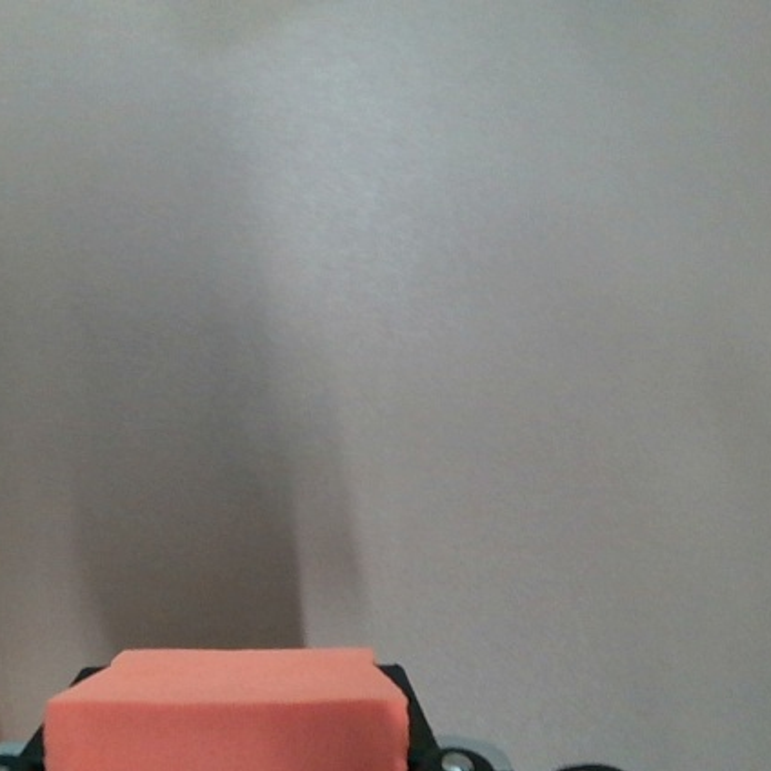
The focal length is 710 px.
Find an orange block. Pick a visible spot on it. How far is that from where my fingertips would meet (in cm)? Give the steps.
Where the fingertips would meet: pixel (243, 695), depth ≈ 16.4 cm
Orange block: pixel (199, 762), depth ≈ 10.9 cm
Forward = object depth − fingertip depth = 10.9 − 16.4 = -5.5 cm
Right of the fingertips ≈ -0.3 cm
Down from the fingertips ≈ -0.9 cm
Total distance = √(forward² + right² + down²) = √((-5.5)² + (-0.3)² + (-0.9)²) = 5.6 cm
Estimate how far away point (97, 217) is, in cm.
27.8
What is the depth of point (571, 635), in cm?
24.3
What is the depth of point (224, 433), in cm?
26.0
